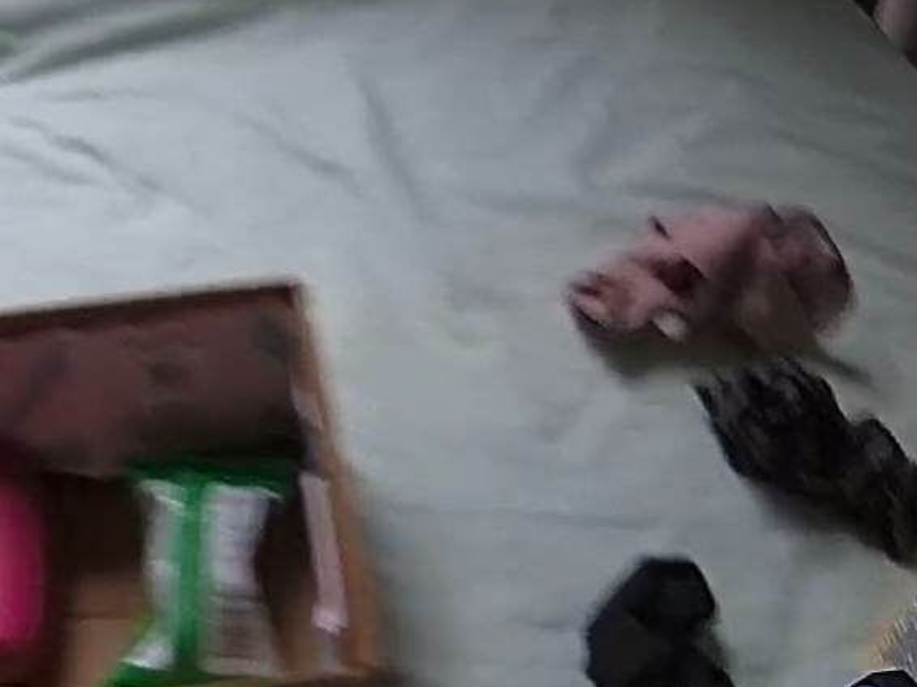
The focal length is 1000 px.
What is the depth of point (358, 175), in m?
0.575
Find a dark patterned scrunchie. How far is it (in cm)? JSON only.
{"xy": [822, 454], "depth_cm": 41.5}
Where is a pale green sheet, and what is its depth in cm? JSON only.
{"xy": [255, 114], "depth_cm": 61.6}
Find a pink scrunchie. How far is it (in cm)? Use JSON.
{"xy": [716, 268], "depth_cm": 46.6}
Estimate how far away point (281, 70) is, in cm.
64.6
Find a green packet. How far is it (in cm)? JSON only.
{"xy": [206, 592], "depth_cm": 36.3}
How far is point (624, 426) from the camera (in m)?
0.461
